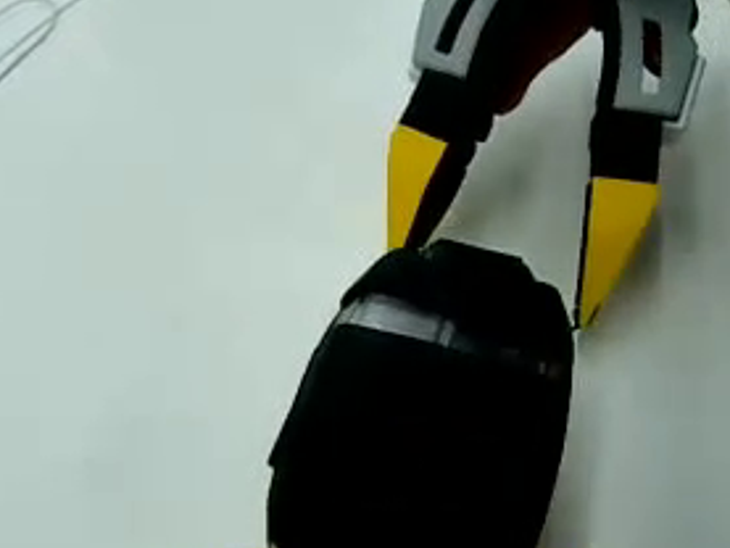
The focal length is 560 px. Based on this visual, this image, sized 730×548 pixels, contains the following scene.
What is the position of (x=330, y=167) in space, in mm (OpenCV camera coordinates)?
(-15, -47, 244)

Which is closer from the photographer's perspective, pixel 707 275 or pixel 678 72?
pixel 678 72

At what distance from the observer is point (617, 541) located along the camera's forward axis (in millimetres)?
136

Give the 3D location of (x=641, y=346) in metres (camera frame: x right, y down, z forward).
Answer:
(0.096, 0.025, 0.177)

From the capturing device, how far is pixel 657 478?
0.147 meters

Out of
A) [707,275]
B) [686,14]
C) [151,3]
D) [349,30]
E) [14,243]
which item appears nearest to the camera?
[686,14]

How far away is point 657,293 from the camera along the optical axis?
19.1cm

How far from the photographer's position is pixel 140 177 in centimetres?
25.1

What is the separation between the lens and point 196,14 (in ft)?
1.220

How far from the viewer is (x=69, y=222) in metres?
0.235

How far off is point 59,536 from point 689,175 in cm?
29.8

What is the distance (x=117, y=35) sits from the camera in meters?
0.364

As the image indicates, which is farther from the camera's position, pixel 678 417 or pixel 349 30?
pixel 349 30

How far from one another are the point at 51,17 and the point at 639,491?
0.557 m

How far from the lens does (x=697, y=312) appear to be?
18.4 cm

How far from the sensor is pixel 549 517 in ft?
0.470

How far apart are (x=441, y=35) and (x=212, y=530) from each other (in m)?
0.177

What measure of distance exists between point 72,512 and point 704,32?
18.47 inches

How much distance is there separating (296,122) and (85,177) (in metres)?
0.111

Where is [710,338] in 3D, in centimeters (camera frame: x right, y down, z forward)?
(12.6, 2.3, 17.6)

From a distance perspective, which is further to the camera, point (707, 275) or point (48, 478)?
point (707, 275)

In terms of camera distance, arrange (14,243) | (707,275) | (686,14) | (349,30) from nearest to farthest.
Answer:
1. (686,14)
2. (707,275)
3. (14,243)
4. (349,30)

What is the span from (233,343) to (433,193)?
8.7 cm
